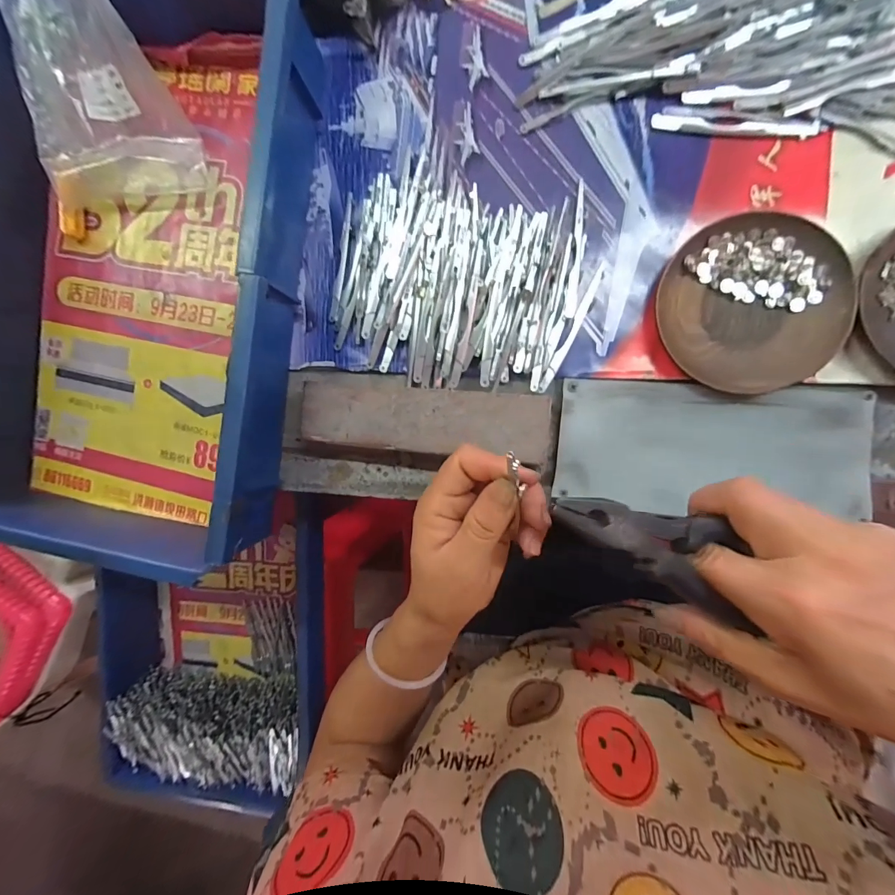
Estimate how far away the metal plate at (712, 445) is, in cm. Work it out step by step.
Opposite edges: (558, 443), (870, 454)
Physical size ≈ 21.7 cm
Size in pixels = √((870 - 558)² + (454 - 443)²) = 312 px
Focal length ≈ 390 px
Distance from the camera = focal length × physical size / size in pixels = 390 × 21.7 / 312 = 27.1 cm
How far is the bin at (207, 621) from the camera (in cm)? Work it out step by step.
Opposite edges: (279, 495), (277, 799)
Physical size ≈ 39.3 cm
Size in pixels = √((279 - 277)² + (799 - 495)²) = 304 px
Distance from the camera = focal length × physical size / size in pixels = 390 × 39.3 / 304 = 50.4 cm
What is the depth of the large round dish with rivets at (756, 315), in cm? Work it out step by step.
Opposite edges: (655, 303), (857, 303)
Physical size ≈ 13.6 cm
Size in pixels = 857 - 655 = 202 px
Distance from the camera = focal length × physical size / size in pixels = 390 × 13.6 / 202 = 26.3 cm
